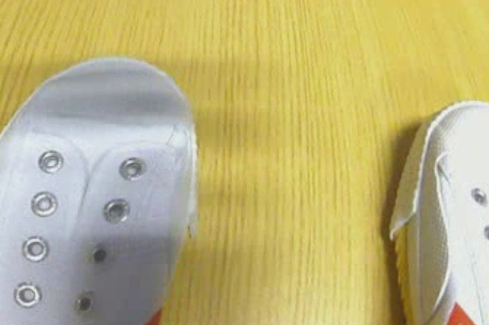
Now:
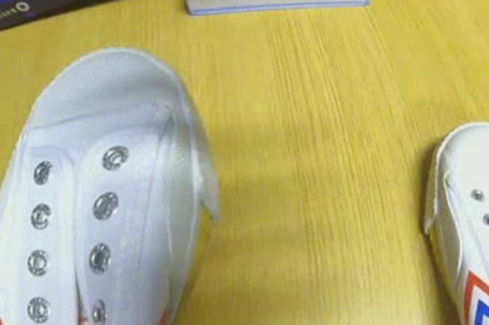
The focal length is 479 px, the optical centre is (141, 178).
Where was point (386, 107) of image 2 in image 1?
[357, 63]
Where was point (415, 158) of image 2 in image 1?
[388, 133]
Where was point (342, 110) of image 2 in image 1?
[298, 53]
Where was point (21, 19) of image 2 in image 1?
out of view
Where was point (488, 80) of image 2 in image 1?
out of view
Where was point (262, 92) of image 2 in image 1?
[196, 14]
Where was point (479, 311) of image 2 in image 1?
out of view
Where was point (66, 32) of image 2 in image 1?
out of view
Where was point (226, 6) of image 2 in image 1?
out of view
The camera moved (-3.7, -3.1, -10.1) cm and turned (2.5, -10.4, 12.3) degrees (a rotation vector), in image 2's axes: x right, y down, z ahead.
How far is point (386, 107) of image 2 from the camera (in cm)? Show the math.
In image 1: (357, 63)
Lens distortion: too large to triangulate
Estimated depth ≈ 32.0 cm
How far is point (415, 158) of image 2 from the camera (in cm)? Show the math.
In image 1: (388, 133)
Lens distortion: too large to triangulate
Estimated depth ≈ 29.5 cm
